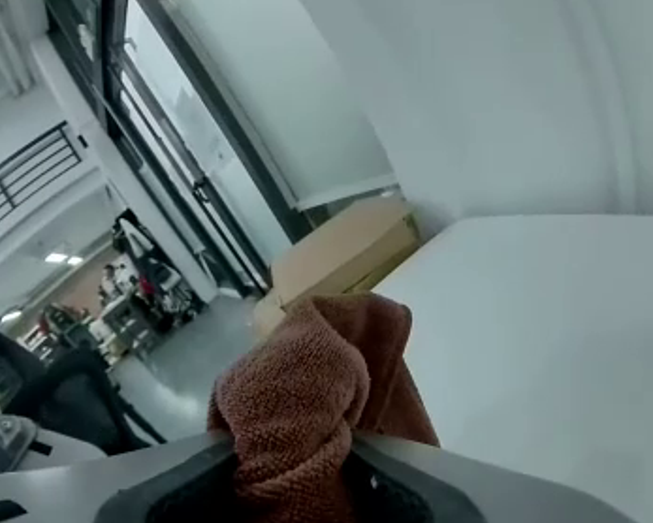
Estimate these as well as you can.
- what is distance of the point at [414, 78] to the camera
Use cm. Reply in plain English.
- The photo places the point at [414, 78] at a depth of 42.3 centimetres.
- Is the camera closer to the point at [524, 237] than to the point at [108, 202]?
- Yes.
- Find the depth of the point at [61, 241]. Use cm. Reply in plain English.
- From the lens, the point at [61, 241] is about 328.3 centimetres away.
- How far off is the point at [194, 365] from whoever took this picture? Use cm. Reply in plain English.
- The point at [194, 365] is at a depth of 226.1 centimetres.
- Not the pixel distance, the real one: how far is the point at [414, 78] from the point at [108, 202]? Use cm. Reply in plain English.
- The direct distance between the point at [414, 78] and the point at [108, 202] works out to 462.1 centimetres.
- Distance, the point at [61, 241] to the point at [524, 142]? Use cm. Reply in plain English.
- The point at [524, 142] lies at a distance from the point at [61, 241] of about 519.5 centimetres.
